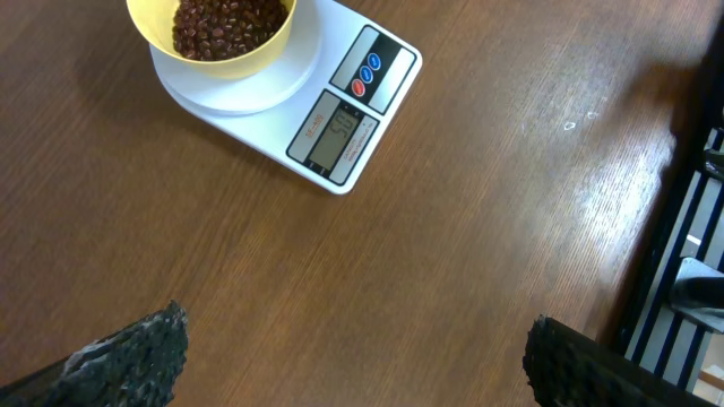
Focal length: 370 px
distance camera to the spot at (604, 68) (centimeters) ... 35.9
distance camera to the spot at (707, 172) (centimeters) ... 33.0
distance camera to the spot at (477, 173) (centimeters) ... 33.3
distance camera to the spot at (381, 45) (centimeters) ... 32.8
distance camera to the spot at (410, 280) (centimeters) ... 31.2
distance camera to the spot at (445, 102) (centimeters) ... 34.3
